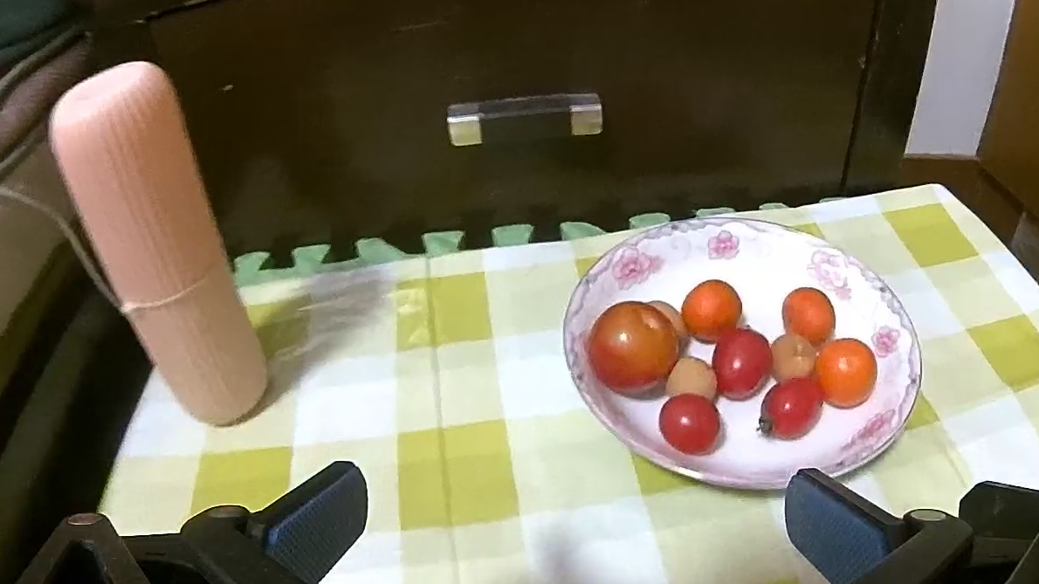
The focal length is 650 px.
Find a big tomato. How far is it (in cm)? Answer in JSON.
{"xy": [631, 345], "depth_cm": 29.6}
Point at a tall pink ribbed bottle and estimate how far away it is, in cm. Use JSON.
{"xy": [154, 245], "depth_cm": 23.2}
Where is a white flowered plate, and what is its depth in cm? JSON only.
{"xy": [887, 422], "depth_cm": 28.0}
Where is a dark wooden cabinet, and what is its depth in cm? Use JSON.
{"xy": [513, 30], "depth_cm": 34.7}
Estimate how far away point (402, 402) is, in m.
0.332
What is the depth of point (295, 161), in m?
0.382
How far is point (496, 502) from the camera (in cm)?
29.1
